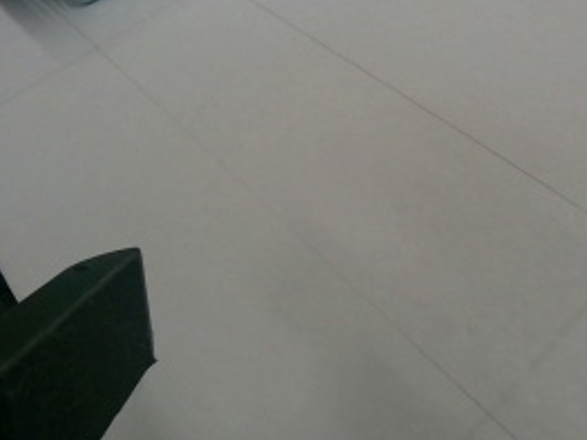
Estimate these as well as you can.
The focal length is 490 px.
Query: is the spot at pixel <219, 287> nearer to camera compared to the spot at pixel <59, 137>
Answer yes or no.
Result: yes
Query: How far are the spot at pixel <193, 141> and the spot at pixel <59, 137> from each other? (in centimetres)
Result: 7.9 centimetres
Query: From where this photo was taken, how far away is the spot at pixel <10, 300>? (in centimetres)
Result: 24.1 centimetres
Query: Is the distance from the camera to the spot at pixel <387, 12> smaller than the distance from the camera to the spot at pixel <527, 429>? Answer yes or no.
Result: no
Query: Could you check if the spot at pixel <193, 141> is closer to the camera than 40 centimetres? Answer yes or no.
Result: yes
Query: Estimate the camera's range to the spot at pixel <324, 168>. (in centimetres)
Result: 23.2 centimetres
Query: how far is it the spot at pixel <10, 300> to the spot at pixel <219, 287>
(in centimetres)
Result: 10.7 centimetres
